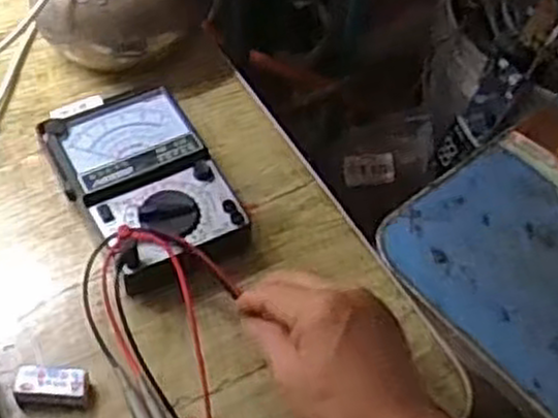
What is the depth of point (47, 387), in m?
0.549
